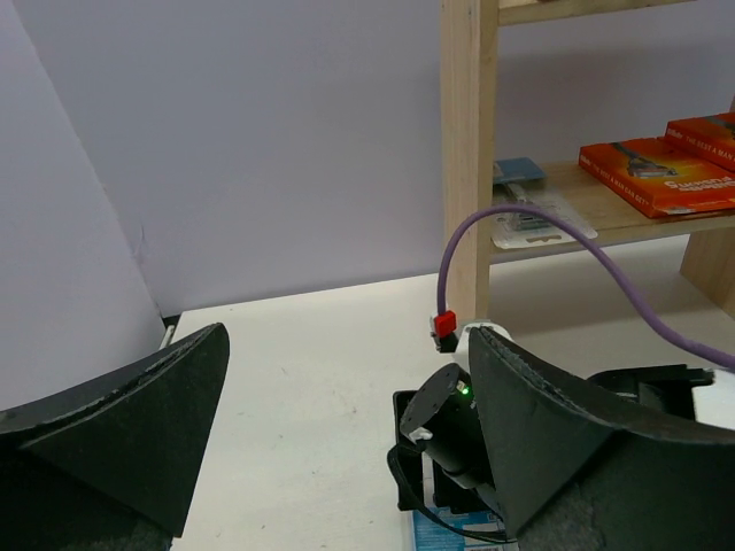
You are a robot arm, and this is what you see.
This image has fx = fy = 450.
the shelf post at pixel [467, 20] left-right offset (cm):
right: 9
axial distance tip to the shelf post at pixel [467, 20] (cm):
34
